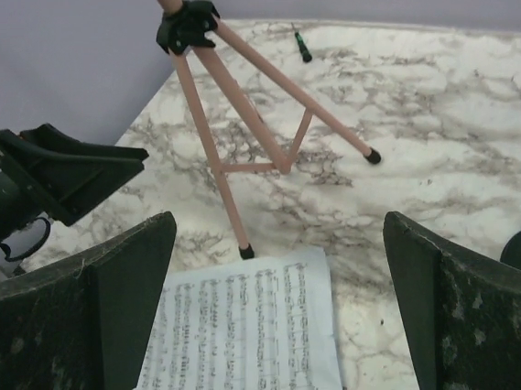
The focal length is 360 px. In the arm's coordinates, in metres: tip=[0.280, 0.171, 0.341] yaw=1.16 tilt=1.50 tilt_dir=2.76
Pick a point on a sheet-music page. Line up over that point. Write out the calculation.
Sheet-music page: at (246, 325)
Where the gripper would land: (388, 351)
Gap right in the picture ≈ -0.175 m
Gap up in the picture ≈ 0.042 m
Picture right, in the arm's axes = (cos(yaw), sin(yaw)) = (cos(1.16), sin(1.16)) = (0.399, 0.917)
Picture up, in the arm's axes = (-sin(yaw), cos(yaw)) = (-0.917, 0.399)
Move = gap right × picture right + gap up × picture up = -0.175 × (0.399, 0.917) + 0.042 × (-0.917, 0.399) = (-0.108, -0.144) m
New position = tip + move = (0.280, 0.171) + (-0.108, -0.144) = (0.172, 0.027) m
Distance to move = √((-0.108)² + (-0.144)²) = 0.180 m
Already lined up (within 0.02 m)? 0.180 ≥ 0.02, so no
